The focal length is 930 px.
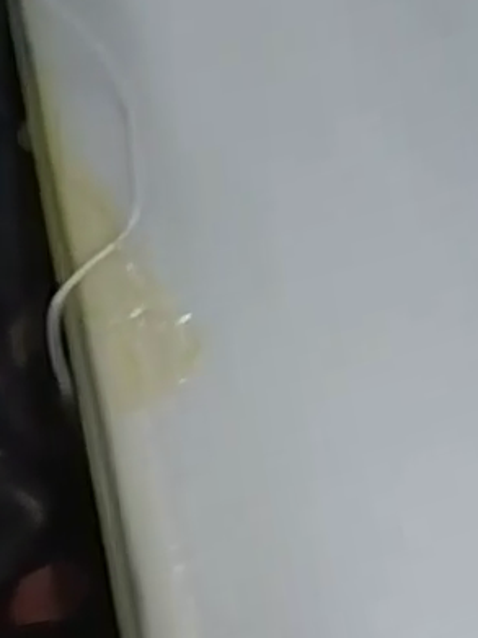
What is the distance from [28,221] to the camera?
2.509 ft

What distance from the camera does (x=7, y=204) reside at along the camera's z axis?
746 mm

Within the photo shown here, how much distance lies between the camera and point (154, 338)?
0.37 meters

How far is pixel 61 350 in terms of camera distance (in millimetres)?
401

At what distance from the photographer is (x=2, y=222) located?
75.2cm

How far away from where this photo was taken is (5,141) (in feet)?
2.27

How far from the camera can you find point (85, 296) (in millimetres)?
384

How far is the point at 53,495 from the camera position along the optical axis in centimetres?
106.9

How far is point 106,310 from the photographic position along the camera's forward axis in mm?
379
